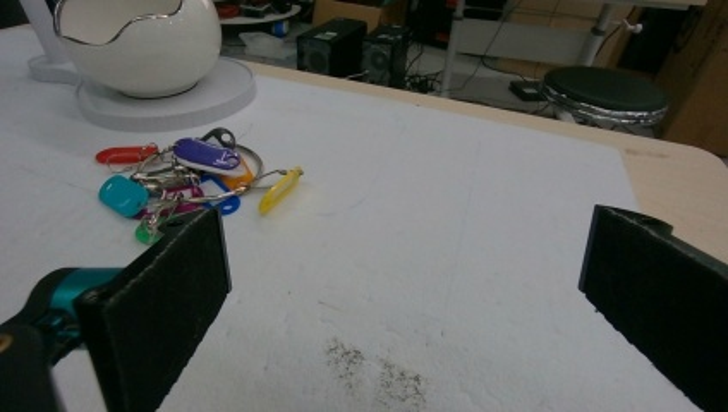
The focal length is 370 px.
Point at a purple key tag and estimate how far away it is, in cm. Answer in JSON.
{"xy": [201, 155], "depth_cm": 26.9}
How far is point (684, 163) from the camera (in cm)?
36.6
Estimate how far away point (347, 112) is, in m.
0.376
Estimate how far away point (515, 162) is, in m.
0.318
